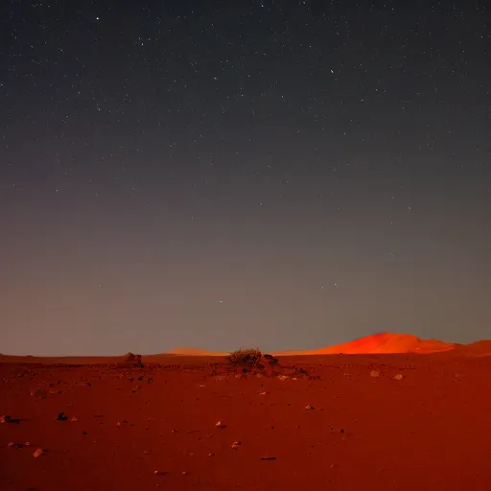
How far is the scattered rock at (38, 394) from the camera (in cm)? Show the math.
Edge pixels: (30, 392), (47, 394)
Physical size ≈ 38.5 cm
Size in the image = √((47 - 30)² + (394 - 392)²) = 17 px
Focal length ≈ 460 px
Depth = focal length · physical size / size in the image = 460 · 38.5 / 17 = 1041.8 cm
